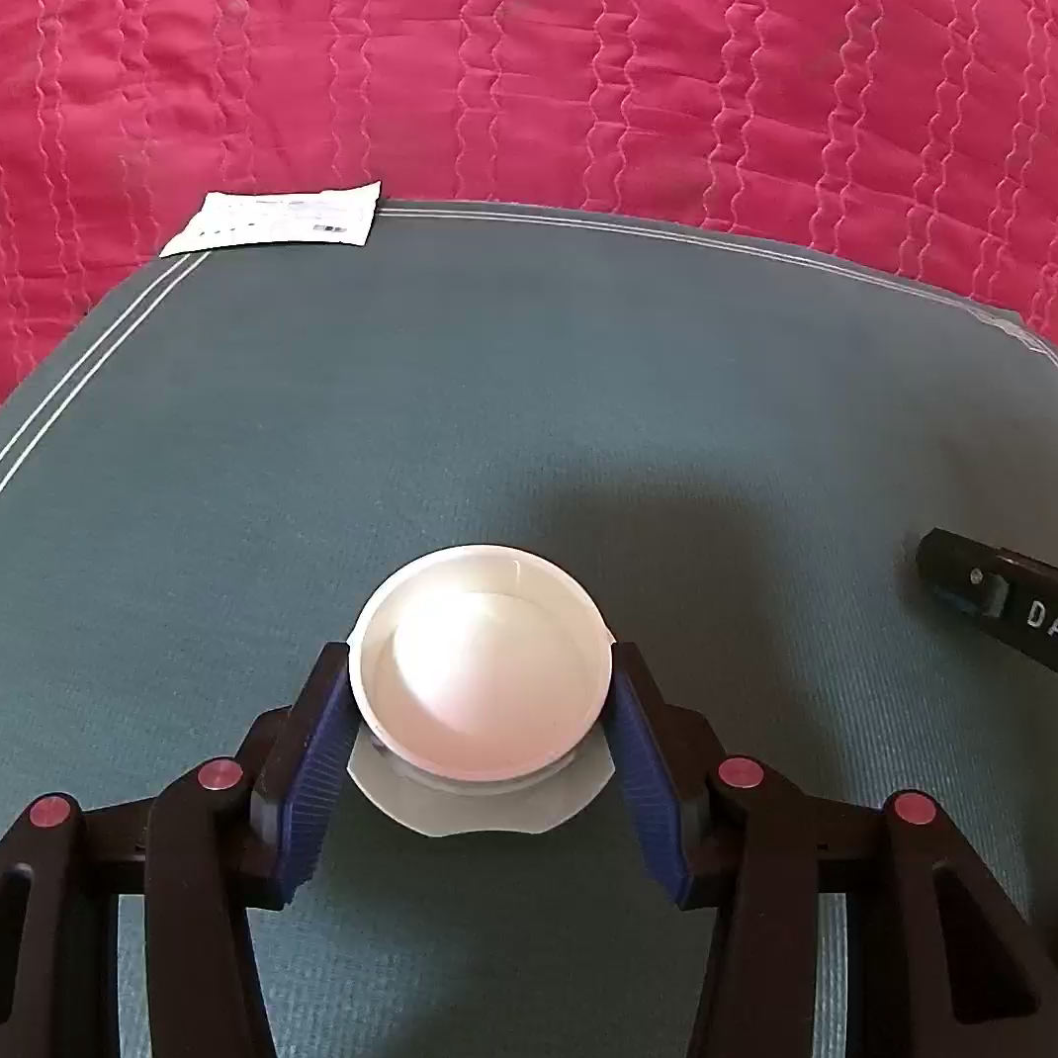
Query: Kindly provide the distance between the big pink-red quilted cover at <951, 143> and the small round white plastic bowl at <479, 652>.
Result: Straight line: 0.578 m.
